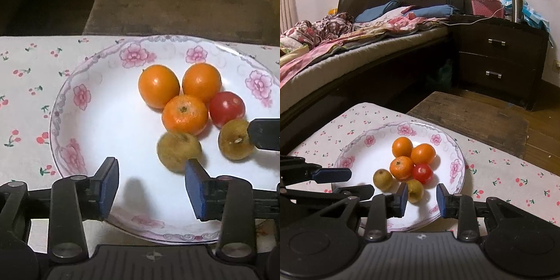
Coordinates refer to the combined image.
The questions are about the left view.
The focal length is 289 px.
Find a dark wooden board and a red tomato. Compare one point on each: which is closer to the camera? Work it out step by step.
Dark wooden board: at (185, 9), depth ≈ 38.7 cm
Red tomato: at (227, 108), depth ≈ 20.9 cm
Comparison: 20.9 < 38.7
Closer: red tomato
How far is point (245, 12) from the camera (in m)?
0.390
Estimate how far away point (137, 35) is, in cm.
34.2
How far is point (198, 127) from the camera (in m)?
0.204
